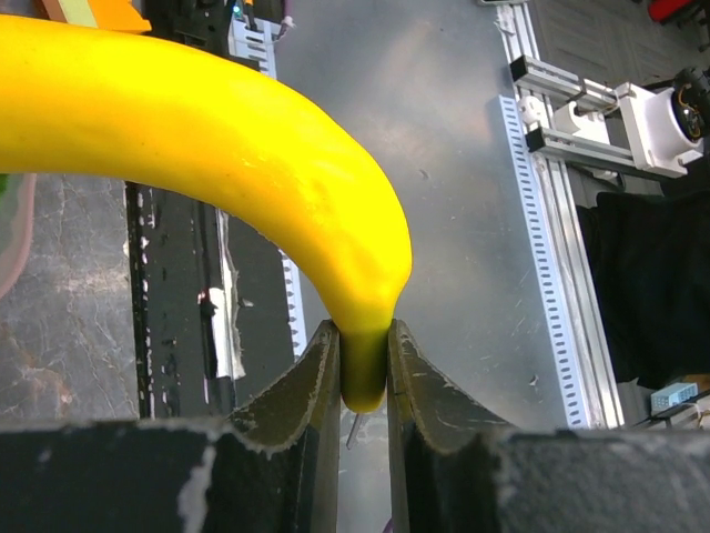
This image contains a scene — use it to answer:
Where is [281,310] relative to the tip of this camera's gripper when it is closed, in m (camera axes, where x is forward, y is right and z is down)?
(0.260, -0.065, 0.018)

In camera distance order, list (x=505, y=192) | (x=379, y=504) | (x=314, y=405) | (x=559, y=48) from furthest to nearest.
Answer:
(x=559, y=48)
(x=505, y=192)
(x=379, y=504)
(x=314, y=405)

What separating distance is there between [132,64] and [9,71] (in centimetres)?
2.1

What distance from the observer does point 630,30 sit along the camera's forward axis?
298.4 cm

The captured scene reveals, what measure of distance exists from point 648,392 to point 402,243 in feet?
3.33

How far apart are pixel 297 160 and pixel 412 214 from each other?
417mm

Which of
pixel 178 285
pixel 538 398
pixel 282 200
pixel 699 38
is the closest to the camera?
pixel 282 200

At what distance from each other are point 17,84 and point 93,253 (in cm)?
28.3

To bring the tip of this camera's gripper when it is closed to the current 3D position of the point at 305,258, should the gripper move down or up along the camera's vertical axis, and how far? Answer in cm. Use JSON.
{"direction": "up", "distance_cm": 2.1}

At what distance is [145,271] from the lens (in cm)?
36.0

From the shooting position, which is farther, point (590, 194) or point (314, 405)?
point (590, 194)

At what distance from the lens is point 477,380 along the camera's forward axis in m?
0.51

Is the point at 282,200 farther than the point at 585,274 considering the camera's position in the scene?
No

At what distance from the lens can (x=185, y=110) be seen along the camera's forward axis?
10.0cm

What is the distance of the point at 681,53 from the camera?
3.39m

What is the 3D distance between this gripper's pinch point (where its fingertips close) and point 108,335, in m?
0.26

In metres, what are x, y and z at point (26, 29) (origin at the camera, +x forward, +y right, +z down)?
(0.096, -0.065, -0.047)

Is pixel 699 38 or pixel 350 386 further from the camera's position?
pixel 699 38

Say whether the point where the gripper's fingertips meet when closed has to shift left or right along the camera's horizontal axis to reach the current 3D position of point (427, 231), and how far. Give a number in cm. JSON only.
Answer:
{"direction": "right", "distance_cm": 7.7}

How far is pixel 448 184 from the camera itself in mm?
559

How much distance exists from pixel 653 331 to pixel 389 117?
634 mm

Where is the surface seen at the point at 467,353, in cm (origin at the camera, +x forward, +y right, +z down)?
(51.2, 12.1, 9.4)

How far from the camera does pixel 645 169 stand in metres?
0.78

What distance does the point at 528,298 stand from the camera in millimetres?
589

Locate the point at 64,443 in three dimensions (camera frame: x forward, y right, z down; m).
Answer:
(0.033, -0.020, 0.012)

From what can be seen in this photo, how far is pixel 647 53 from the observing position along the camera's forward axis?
3.04 metres

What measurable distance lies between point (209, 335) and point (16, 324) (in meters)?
0.12
